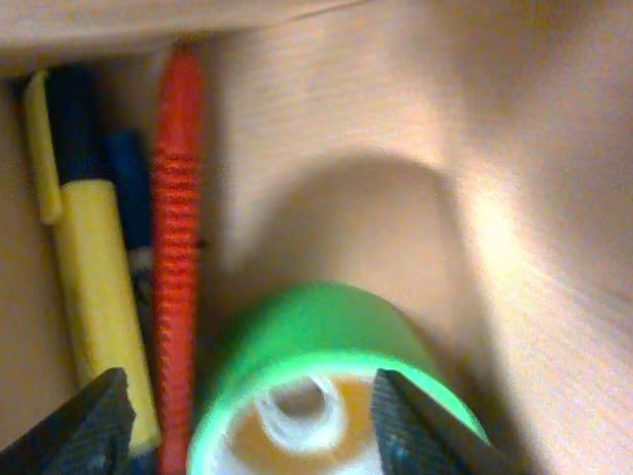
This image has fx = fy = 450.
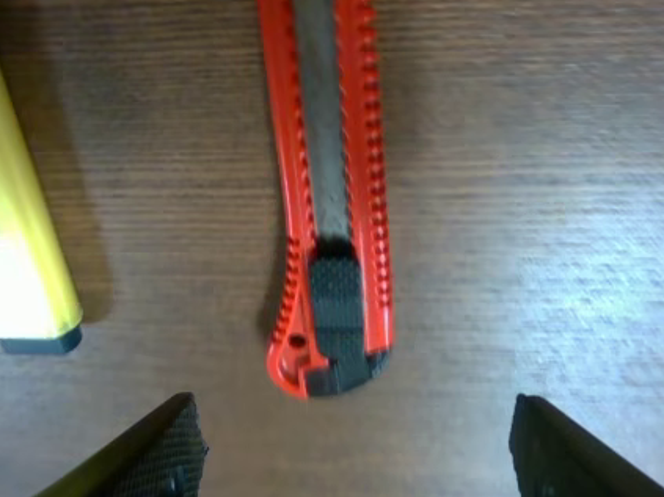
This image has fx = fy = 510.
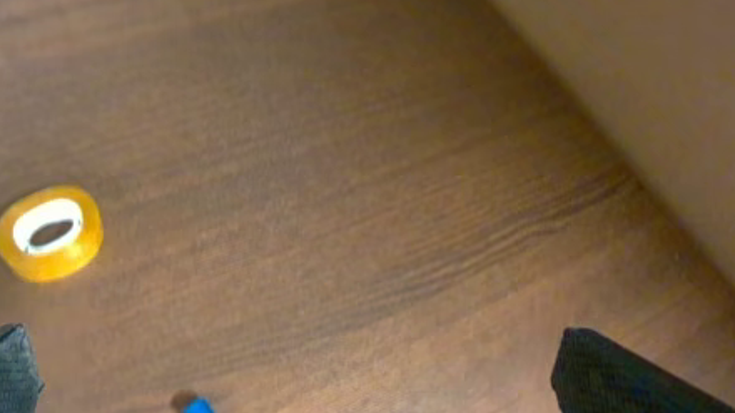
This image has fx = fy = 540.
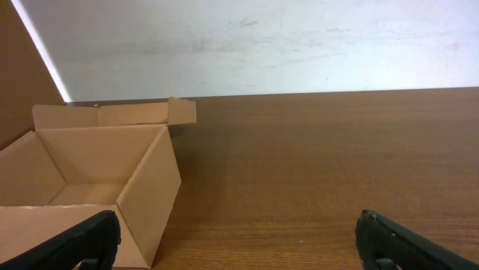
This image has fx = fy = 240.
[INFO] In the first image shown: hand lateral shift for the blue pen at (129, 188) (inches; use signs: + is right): -1.6
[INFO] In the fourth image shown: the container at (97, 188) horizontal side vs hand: left
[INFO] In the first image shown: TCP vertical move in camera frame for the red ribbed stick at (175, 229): up
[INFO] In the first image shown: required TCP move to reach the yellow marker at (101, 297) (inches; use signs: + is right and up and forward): [-1.7, +0.0, +1.3]
